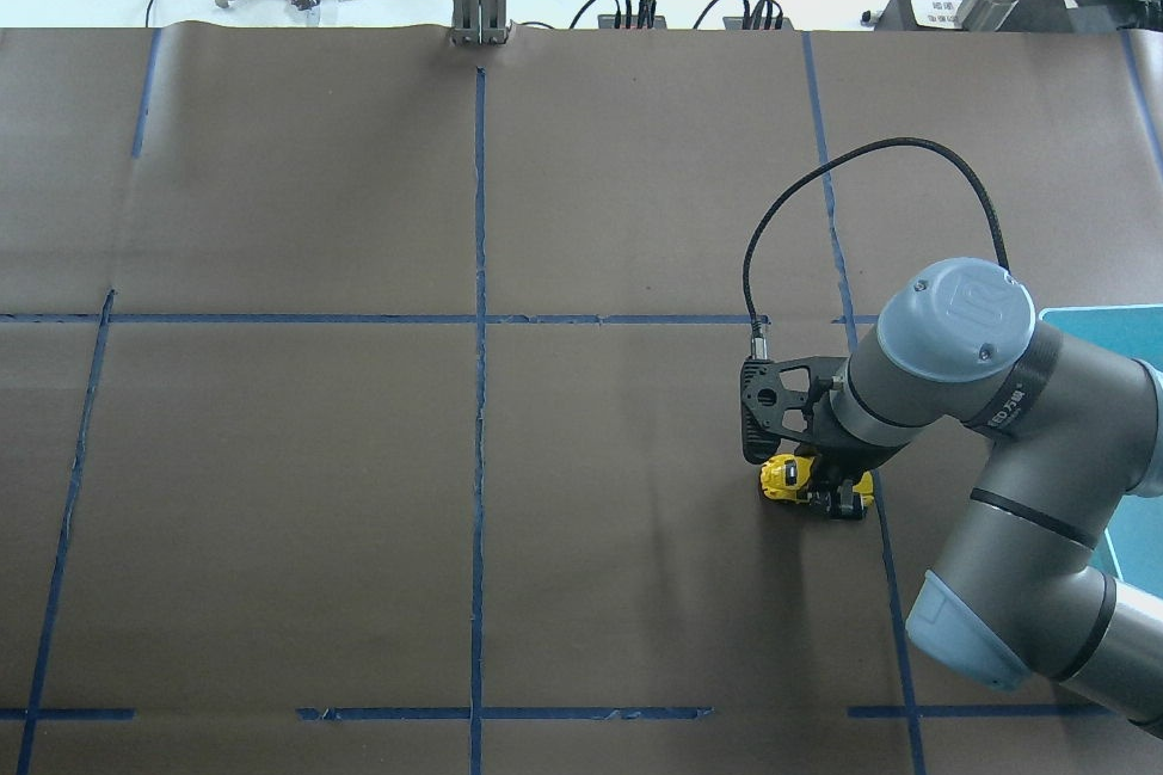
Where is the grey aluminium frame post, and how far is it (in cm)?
(479, 17), 99.1 cm
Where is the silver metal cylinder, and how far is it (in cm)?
(979, 10), 107.6 cm
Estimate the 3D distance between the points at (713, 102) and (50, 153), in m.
0.78
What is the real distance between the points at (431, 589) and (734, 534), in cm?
30.0
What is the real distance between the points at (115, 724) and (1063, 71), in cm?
128.2
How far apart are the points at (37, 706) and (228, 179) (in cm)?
58.1
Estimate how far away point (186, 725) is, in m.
0.75
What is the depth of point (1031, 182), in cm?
97.4
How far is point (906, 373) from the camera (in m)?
0.53
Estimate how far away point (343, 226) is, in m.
0.94
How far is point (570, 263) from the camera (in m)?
0.93
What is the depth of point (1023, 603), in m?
0.50
